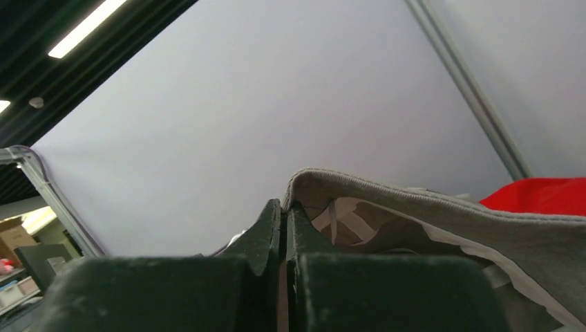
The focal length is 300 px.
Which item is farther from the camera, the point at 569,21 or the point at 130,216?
the point at 130,216

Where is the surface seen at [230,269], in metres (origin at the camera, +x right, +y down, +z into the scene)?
(-0.007, 0.012, 0.036)

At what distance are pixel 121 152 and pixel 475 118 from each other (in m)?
0.859

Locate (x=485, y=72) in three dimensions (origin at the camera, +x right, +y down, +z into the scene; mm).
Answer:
(386, -191, 583)

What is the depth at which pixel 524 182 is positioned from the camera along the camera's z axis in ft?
1.332

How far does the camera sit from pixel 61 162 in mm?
818

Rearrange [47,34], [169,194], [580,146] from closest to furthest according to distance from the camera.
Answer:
[580,146]
[169,194]
[47,34]

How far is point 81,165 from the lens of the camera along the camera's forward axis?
807mm

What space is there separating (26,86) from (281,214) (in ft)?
9.784

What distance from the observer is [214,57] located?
0.704 meters

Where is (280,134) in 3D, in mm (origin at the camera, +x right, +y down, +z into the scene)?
(-22, -83, 714)

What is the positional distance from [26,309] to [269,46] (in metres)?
4.153

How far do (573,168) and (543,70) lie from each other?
0.184m

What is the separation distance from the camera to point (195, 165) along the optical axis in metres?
0.757

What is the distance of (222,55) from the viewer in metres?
0.700

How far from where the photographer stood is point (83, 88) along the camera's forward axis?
2560 millimetres

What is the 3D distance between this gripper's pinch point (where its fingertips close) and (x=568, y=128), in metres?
0.558

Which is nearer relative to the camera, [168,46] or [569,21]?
[569,21]

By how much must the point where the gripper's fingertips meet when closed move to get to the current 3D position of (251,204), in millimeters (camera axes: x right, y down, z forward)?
(-91, 70, 604)

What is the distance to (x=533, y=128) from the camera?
0.548 metres

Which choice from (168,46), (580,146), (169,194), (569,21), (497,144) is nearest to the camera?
(569,21)

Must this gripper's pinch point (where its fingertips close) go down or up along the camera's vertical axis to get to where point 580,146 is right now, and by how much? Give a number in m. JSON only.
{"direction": "up", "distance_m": 0.055}

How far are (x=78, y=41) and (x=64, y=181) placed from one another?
1843 mm

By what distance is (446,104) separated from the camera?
0.655 metres

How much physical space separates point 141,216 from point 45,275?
248mm

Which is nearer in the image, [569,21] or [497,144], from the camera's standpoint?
[569,21]

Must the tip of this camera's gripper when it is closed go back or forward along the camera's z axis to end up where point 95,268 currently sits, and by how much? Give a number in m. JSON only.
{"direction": "back", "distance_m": 0.116}
